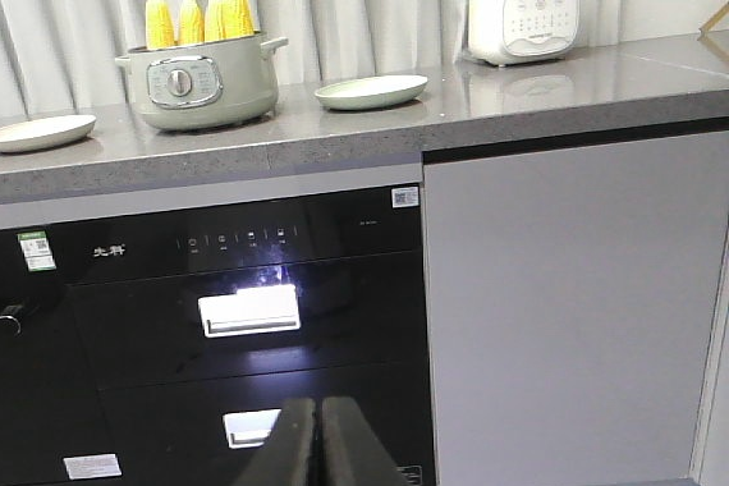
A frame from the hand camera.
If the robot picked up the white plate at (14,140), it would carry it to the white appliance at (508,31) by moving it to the right in the frame.
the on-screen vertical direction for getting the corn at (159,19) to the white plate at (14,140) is down
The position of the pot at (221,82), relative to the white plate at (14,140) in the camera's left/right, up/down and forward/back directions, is 336 millimeters to the right, 102 millimeters up and 19 millimeters forward.
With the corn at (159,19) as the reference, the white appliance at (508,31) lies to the right in the picture.
